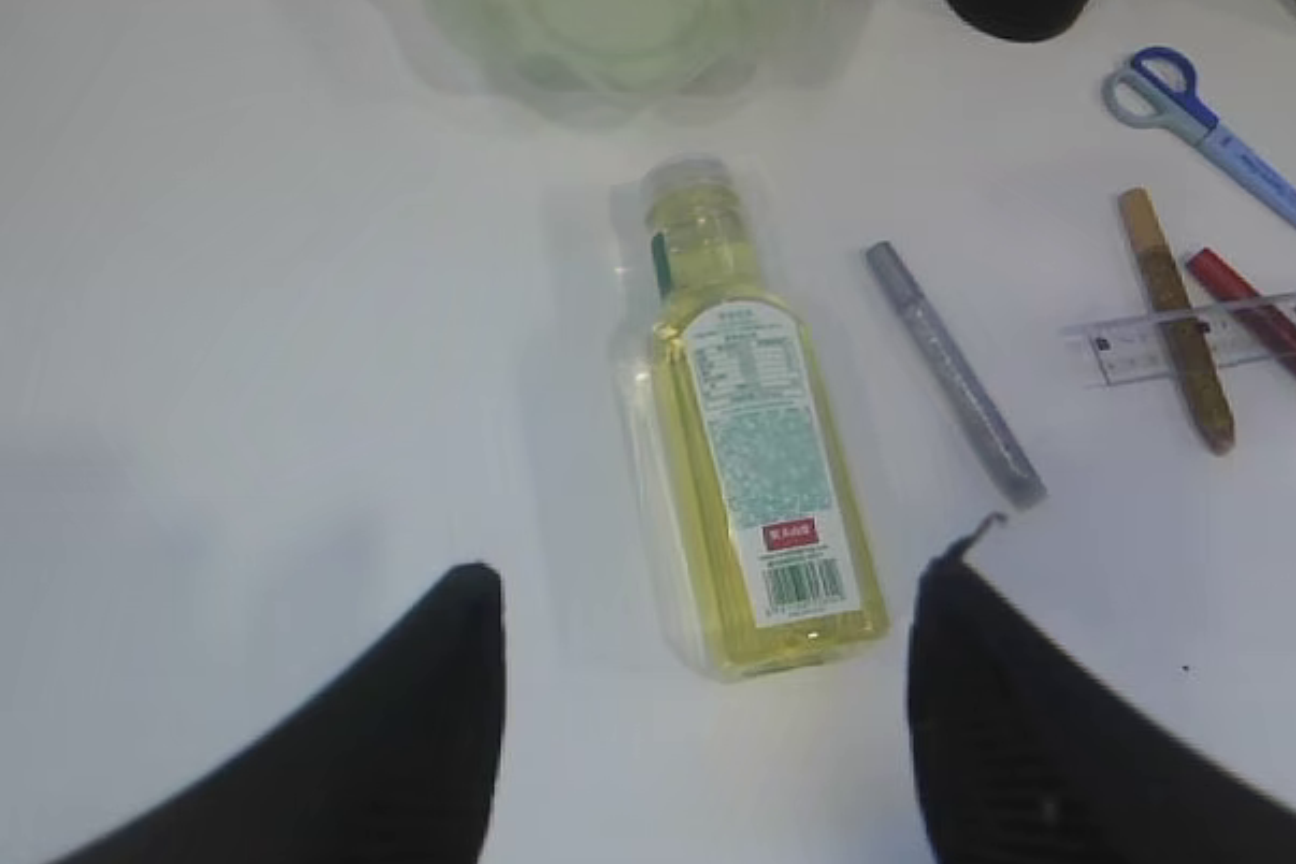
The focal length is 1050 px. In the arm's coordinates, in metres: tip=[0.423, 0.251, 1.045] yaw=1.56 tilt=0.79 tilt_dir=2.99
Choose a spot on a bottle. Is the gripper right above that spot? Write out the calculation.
Bottle: at (742, 448)
Going straight down, the gripper lands at: (587, 758)
Offset right in the image ≈ 0.046 m
Offset up in the image ≈ 0.099 m
Image right, in the arm's axes = (cos(yaw), sin(yaw)) = (cos(1.56), sin(1.56)) = (0.011, 1.000)
Image up, in the arm's axes = (-sin(yaw), cos(yaw)) = (-1.000, 0.011)
Move = offset right × image right + offset up × image up = 0.046 × (0.011, 1.000) + 0.099 × (-1.000, 0.011) = (-0.098, 0.047) m
New position = tip + move = (0.423, 0.251) + (-0.098, 0.047) = (0.325, 0.298) m
Length of the move = √((-0.098)² + 0.047²) = 0.109 m
Lined up (within 0.02 m)? 0.109 ≥ 0.02, so no
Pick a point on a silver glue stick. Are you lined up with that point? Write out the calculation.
Silver glue stick: at (951, 368)
Going straight down, the gripper lands at: (587, 758)
Offset right in the image ≈ 0.146 m
Offset up in the image ≈ 0.157 m
Image right, in the arm's axes = (cos(yaw), sin(yaw)) = (cos(1.56), sin(1.56)) = (0.011, 1.000)
Image up, in the arm's axes = (-sin(yaw), cos(yaw)) = (-1.000, 0.011)
Move = offset right × image right + offset up × image up = 0.146 × (0.011, 1.000) + 0.157 × (-1.000, 0.011) = (-0.155, 0.148) m
New position = tip + move = (0.423, 0.251) + (-0.155, 0.148) = (0.268, 0.399) m
Length of the move = √((-0.155)² + 0.148²) = 0.214 m
Lined up (within 0.02 m)? 0.214 ≥ 0.02, so no
